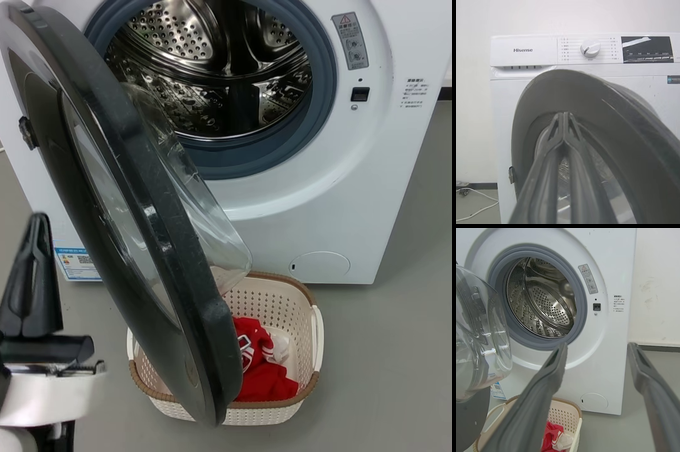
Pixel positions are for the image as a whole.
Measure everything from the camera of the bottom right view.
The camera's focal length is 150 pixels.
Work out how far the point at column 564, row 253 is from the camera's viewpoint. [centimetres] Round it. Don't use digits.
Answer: Forty-two centimetres.
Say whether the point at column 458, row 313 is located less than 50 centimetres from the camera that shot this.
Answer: Yes.
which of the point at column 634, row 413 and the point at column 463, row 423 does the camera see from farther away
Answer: The point at column 634, row 413.
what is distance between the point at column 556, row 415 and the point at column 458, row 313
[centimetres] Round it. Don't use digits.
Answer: Forty-nine centimetres.
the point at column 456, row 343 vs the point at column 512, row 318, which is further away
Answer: The point at column 512, row 318.
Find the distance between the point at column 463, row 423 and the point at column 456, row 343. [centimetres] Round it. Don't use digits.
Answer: Thirteen centimetres.
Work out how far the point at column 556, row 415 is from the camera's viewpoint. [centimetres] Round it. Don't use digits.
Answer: Sixty-two centimetres.
